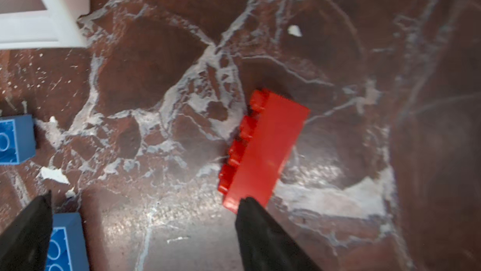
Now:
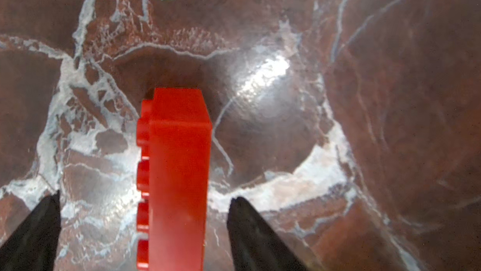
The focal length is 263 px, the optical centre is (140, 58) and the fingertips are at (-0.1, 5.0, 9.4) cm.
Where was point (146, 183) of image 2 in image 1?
[250, 134]
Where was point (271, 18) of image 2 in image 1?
[362, 74]
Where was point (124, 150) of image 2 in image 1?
[224, 119]
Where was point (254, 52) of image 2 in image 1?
[342, 91]
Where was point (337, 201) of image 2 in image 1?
[372, 229]
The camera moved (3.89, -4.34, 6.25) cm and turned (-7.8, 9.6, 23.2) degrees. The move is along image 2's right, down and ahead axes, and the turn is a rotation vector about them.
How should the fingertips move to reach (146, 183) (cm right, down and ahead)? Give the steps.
In image 1: (250, 134)
Lens distortion: small
Without the rotation = (250, 134) rotated by (7.8, -9.6, -23.2) degrees = (213, 57)
Parallax in y = 57 - 183 = -126 px
Pixels from centre = 57 - 58 = -1 px
Depth = (focal length * move down - pixels from centre * move ahead) / parallax = (263 * (-4.34) - (-1) * 6.25) / (-126) = (-1141.42 - (-6.25)) / (-126) = -1135.17 / (-126) = 9.0 cm
Right of the camera: about 0.2 cm
Down from the camera: about 4.0 cm
From the fingertips = (right, down, depth) - fingertips = (0.2, 4.0, 9.0) - (-0.1, 5.0, 9.4) = (0.3, -1.0, -0.4) cm
Between the fingers? maybe
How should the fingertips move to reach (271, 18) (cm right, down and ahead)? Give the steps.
In image 1: (362, 74)
Lens distortion: small, but non-square pixels can throw off triangulation
Depth: about 10.1 cm
Right of the camera = (x - centre x) * depth / focal length = (271 - 140) * 10.1 / 263 = 5.0 cm
Down from the camera = (y - centre y) * depth / focal length = (18 - 58) * 10.1 / 263 = -1.5 cm
From the fingertips = (right, down, depth) - fingertips = (5.0, -1.5, 10.1) - (-0.1, 5.0, 9.4) = (5.1, -6.5, 0.7) cm
Between the fingers? no
